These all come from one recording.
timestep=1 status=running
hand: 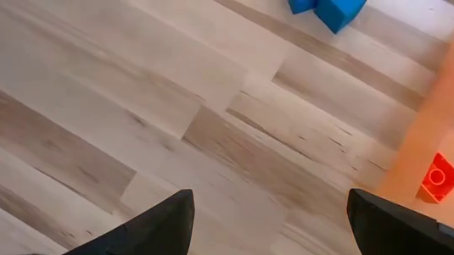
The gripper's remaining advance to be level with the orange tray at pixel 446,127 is 0.090 m.
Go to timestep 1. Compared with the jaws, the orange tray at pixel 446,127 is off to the right.
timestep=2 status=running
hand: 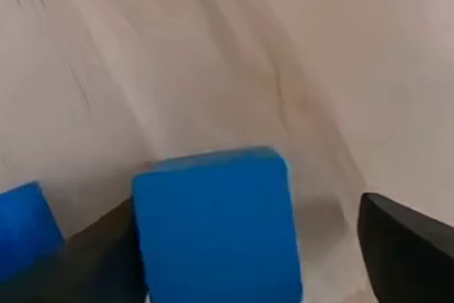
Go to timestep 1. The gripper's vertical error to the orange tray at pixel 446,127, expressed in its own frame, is 0.005 m up.
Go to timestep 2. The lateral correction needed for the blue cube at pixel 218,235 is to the left.
